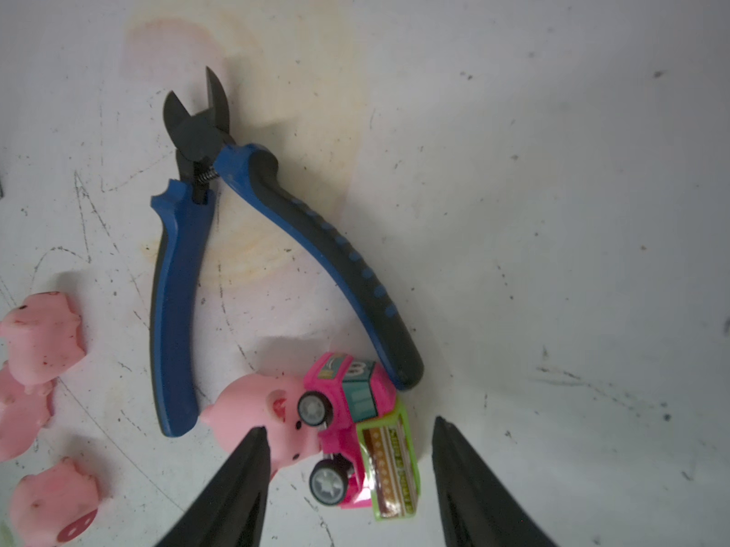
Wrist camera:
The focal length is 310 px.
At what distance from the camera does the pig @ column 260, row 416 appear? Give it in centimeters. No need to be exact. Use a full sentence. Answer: The pig @ column 260, row 416 appears at a camera distance of 11cm.
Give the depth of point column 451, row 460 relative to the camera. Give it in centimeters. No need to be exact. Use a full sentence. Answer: Point column 451, row 460 sits 8cm from the camera.
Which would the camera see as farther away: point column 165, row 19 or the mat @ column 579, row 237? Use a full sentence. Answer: Of the two, point column 165, row 19 and the mat @ column 579, row 237, the farther is point column 165, row 19.
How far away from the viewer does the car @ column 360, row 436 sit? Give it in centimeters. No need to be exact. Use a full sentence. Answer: The car @ column 360, row 436 appears at a camera distance of 10cm.
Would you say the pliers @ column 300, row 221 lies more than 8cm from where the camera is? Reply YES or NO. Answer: YES
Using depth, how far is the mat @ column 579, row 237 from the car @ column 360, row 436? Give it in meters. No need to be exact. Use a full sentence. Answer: A straight line from the mat @ column 579, row 237 to the car @ column 360, row 436 would be 0.10m long.
